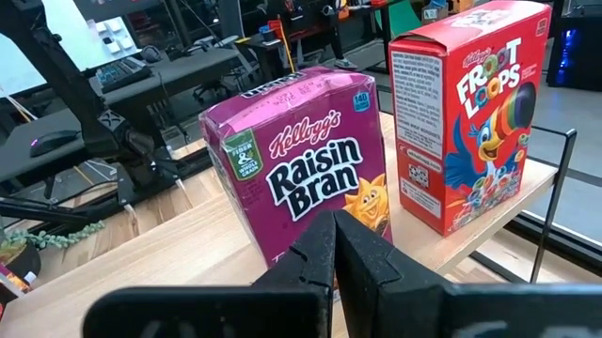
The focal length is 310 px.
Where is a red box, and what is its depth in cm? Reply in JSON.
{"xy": [467, 60], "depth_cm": 14.1}
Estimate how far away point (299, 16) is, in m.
2.40
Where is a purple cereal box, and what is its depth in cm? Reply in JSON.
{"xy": [293, 137], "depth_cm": 12.4}
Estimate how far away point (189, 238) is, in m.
0.26
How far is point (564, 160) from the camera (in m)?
0.22
